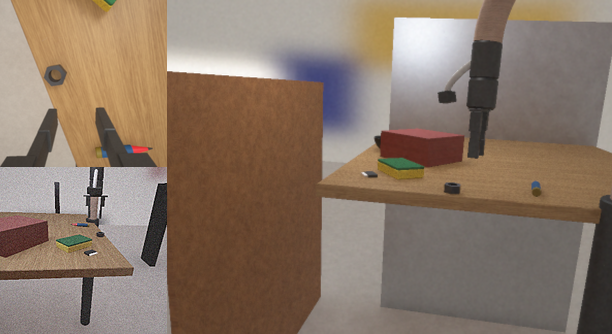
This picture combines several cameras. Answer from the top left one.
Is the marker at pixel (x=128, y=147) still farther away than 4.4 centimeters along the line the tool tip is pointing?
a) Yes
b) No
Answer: a)
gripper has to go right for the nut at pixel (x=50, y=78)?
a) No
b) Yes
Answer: a)
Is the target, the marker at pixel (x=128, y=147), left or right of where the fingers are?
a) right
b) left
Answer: a)
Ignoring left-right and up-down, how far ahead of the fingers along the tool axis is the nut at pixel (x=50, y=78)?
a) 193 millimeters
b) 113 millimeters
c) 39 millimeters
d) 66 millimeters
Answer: d)
